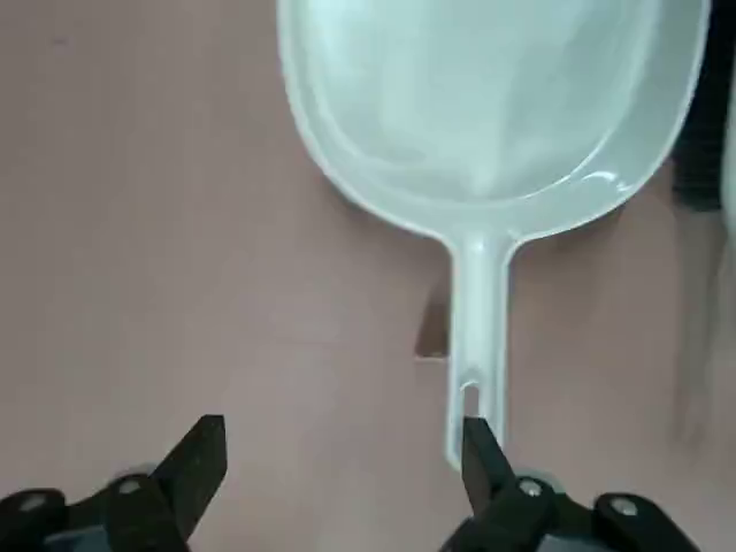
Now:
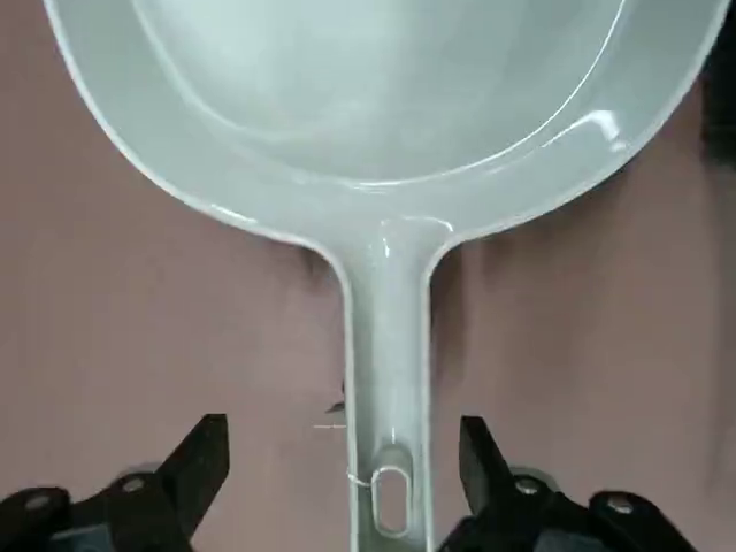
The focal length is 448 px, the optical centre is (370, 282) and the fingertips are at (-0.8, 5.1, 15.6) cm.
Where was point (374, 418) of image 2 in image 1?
[465, 350]
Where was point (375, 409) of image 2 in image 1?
[466, 345]
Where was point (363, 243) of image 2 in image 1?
[462, 241]
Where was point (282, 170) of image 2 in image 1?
[403, 193]
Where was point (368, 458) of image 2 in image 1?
[460, 375]
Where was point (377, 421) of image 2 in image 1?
[466, 352]
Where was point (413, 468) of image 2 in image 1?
[486, 385]
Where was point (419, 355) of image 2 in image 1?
[499, 312]
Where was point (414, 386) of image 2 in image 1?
[494, 333]
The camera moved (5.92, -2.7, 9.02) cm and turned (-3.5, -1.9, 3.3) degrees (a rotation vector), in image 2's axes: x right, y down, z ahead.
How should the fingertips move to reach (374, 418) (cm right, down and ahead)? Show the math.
Same point in image 1: (465, 350)
Lens distortion: small
Corrected for the turn = (465, 350) rotated by (3.5, 1.9, -3.3) degrees = (483, 317)
Disparity in x = 483 - 374 = 109 px
Pixels from centre = 483 - 370 = 113 px
Depth = (focal length * move right - pixels from centre * move ahead) / disparity = (448 * 5.92 - 113 * 9.02) / 109 = (2652.16 - 1019.26) / 109 = 1632.9 / 109 = 15.0 cm
Right of the camera = (x - centre x) * depth / focal length = (374 - 370) * 15.0 / 448 = 0.1 cm
Down from the camera = (y - centre y) * depth / focal length = (418 - 282) * 15.0 / 448 = 4.6 cm
Offset = (right, down, depth) - fingertips = (0.1, 4.6, 15.0) - (-0.8, 5.1, 15.6) = (0.9, -0.5, -0.6) cm
Is that point where the fingertips would close? yes
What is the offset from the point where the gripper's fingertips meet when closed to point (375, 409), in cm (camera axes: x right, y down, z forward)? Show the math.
Same point in image 1: (466, 345)
Lens distortion: small
Corrected for the turn = (466, 345) rotated by (3.5, 1.9, -3.3) degrees = (484, 312)
Disparity in x = 484 - 375 = 109 px
Pixels from centre = 484 - 370 = 114 px
Depth = (focal length * move right - pixels from centre * move ahead) / disparity = (448 * 5.92 - 114 * 9.02) / 109 = (2652.16 - 1028.28) / 109 = 1623.88 / 109 = 14.9 cm
Right of the camera = (x - centre x) * depth / focal length = (375 - 370) * 14.9 / 448 = 0.2 cm
Down from the camera = (y - centre y) * depth / focal length = (409 - 282) * 14.9 / 448 = 4.2 cm
Offset = (right, down, depth) - fingertips = (0.2, 4.2, 14.9) - (-0.8, 5.1, 15.6) = (1.0, -0.9, -0.7) cm
Is that point where the fingertips would close? yes
